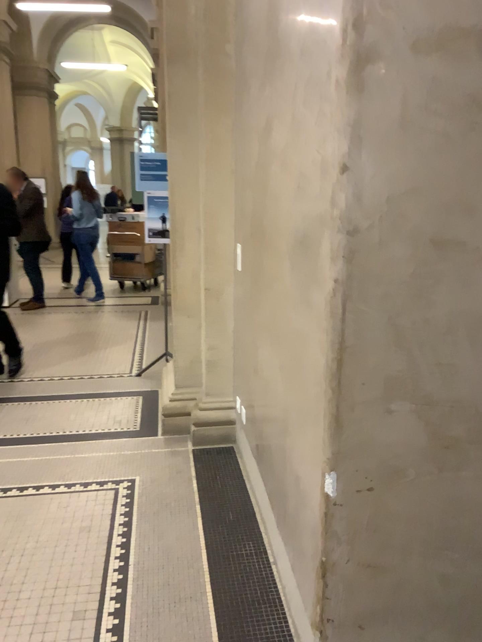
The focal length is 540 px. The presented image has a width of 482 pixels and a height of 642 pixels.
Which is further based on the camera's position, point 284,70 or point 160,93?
point 160,93

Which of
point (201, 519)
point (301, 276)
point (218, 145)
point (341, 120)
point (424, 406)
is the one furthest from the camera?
point (218, 145)

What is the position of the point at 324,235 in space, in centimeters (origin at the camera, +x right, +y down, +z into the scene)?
(21, -22, 141)

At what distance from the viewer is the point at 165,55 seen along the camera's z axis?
3.02 meters

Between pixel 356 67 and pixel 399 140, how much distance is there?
19 cm

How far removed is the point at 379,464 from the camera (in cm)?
145

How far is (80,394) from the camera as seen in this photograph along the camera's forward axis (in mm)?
4094

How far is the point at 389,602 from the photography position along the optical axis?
5.06 ft

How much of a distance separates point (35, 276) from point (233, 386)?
257 cm

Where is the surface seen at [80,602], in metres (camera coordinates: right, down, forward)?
(-0.60, 1.06, 2.01)

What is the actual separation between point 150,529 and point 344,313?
1.60 metres

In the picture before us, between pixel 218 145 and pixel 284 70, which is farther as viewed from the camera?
pixel 218 145

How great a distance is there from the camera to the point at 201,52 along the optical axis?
291cm

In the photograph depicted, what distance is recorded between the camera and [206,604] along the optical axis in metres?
2.00

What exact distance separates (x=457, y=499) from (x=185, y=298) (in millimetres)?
2122

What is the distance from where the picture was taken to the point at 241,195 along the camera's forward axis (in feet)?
8.77

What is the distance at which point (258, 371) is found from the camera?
2.41 m

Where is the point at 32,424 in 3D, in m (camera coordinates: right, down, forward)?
(-1.39, 0.70, 3.58)

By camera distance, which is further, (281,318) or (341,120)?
(281,318)

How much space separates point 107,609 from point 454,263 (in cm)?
171

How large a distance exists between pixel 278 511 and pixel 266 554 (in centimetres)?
34

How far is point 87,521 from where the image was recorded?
8.21 ft

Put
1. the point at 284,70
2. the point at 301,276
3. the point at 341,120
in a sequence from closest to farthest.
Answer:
the point at 341,120 → the point at 301,276 → the point at 284,70
